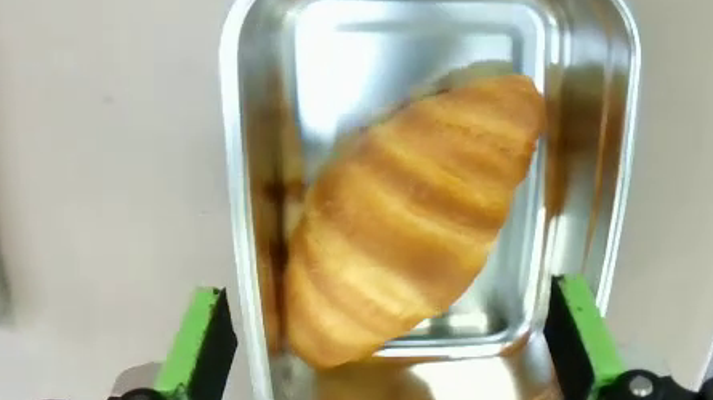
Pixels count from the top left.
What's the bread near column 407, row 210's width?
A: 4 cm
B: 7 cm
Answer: B: 7 cm
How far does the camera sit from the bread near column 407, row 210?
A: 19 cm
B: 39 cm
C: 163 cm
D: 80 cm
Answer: A: 19 cm
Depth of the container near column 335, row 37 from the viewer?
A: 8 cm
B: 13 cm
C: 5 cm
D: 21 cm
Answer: D: 21 cm
